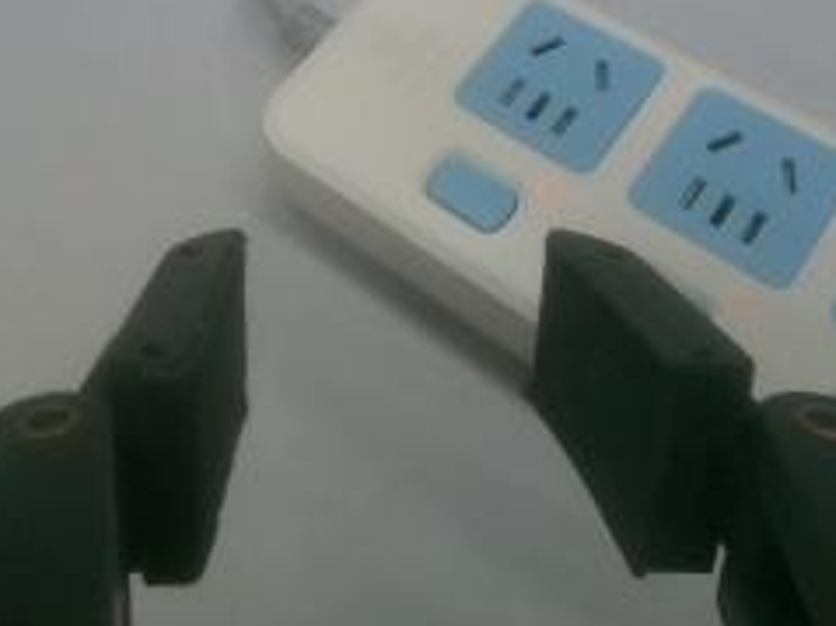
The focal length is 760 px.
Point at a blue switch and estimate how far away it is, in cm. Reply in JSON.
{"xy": [473, 194], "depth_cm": 15.6}
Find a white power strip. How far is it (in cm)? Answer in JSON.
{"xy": [484, 120], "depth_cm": 16.3}
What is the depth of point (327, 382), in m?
0.174
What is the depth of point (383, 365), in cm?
17.4
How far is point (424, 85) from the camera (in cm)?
16.8
